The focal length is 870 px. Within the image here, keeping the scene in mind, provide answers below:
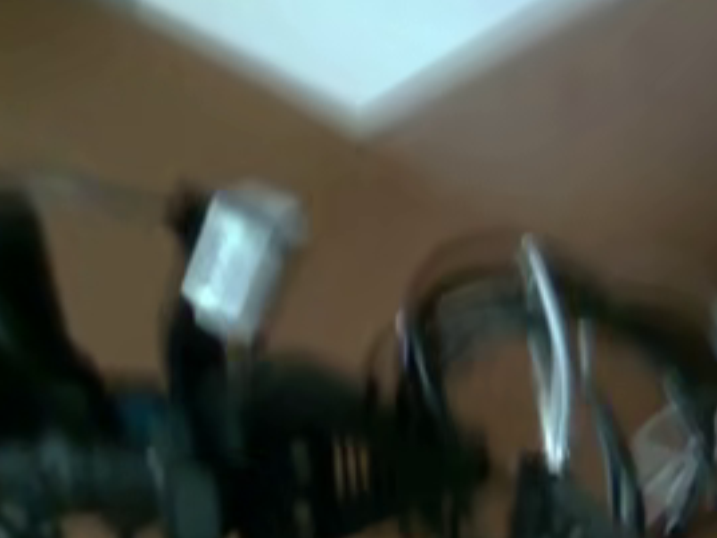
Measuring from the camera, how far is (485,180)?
29.30 inches

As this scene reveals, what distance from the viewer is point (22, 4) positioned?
1035 mm

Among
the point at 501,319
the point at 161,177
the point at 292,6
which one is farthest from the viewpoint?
the point at 161,177

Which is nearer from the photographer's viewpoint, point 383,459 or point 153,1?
point 383,459

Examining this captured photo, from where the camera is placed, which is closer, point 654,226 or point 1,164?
point 654,226

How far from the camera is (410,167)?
0.923 metres

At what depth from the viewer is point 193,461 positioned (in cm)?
27.5

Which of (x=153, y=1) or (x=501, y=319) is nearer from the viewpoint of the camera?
(x=501, y=319)

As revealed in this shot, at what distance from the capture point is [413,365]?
29.7 centimetres

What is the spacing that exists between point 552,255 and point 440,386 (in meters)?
0.318

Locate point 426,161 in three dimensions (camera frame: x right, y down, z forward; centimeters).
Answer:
(6.7, -10.9, 88.9)

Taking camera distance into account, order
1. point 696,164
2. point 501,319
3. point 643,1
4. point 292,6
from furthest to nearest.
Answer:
point 292,6
point 643,1
point 696,164
point 501,319

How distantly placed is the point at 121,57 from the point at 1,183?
0.220m

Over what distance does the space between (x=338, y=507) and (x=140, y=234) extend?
2.690 feet

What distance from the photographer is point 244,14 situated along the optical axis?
1030 mm

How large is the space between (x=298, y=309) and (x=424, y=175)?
0.887 feet

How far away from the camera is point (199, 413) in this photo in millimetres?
279

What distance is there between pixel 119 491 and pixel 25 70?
2.836 ft

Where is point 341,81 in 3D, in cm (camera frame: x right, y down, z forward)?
(-2.4, -23.9, 110.4)

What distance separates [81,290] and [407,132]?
17.10 inches

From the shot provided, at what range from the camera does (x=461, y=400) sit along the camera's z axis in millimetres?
619

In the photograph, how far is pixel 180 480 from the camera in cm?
27.4

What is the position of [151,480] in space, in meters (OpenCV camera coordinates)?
(-0.072, 0.073, 0.296)
